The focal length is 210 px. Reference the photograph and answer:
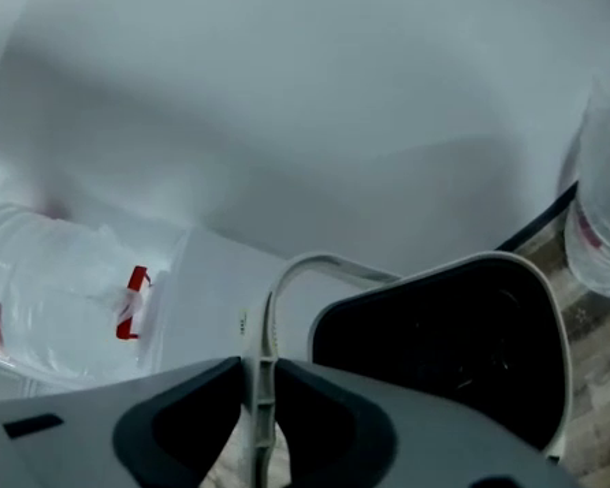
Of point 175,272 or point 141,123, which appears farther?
point 175,272

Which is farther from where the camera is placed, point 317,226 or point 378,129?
point 317,226

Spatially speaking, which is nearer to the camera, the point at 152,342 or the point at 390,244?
the point at 152,342

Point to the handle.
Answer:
(270,321)

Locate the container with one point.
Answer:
(452, 336)

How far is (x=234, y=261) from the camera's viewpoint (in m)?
0.31

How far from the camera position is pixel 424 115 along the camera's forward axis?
219 millimetres

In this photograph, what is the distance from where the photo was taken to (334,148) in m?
0.24

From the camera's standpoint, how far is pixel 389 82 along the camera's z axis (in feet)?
0.62

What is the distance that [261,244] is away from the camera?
354 millimetres

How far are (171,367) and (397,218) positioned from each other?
39.4cm

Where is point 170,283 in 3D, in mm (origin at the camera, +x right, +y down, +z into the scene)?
(-169, 49, 223)

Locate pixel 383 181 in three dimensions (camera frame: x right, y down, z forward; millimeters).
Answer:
(113, -90, 289)

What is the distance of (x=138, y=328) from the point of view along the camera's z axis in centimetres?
19.4

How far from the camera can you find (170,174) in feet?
0.71

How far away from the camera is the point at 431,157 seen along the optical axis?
0.27 meters

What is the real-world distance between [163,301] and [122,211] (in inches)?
6.30

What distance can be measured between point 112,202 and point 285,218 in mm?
261

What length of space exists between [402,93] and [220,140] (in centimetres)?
20.6
